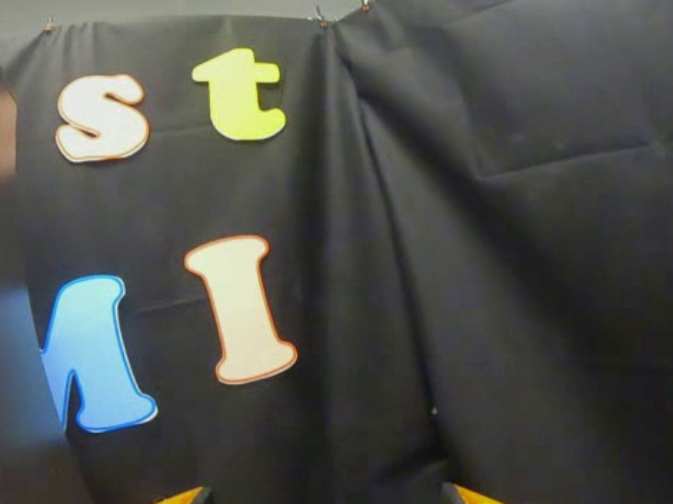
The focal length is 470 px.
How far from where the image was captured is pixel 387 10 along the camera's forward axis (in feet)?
3.032

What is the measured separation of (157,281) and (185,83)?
0.497m

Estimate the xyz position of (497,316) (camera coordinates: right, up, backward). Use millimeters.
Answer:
(272, -117, -725)

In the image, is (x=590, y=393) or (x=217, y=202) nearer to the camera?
(x=590, y=393)

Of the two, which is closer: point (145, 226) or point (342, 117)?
point (145, 226)

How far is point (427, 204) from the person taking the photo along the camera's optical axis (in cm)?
83.0

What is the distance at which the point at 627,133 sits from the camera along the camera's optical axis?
0.560m

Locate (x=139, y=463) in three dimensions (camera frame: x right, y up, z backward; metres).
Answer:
(-0.353, -0.416, -0.671)

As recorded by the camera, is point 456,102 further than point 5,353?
Yes

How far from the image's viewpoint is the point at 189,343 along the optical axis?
2.564ft

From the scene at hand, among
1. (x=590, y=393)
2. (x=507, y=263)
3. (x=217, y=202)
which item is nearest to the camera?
(x=590, y=393)

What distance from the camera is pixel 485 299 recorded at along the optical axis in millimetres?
742

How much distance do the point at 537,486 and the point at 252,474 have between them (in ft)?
1.753

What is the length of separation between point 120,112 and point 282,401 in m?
0.733

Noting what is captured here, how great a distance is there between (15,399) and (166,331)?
43.3 cm

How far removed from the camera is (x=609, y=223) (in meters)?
0.589

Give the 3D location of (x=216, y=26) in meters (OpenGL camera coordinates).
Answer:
(-0.284, 0.640, -0.969)

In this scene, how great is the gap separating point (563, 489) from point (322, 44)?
1.216 m

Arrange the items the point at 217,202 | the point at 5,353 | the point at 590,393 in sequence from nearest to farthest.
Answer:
the point at 5,353, the point at 590,393, the point at 217,202

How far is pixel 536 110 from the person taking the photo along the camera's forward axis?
67.4cm

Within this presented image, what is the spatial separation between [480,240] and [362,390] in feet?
1.321

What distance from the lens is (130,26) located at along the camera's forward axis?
0.857 meters

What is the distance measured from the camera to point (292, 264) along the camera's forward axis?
2.962 feet
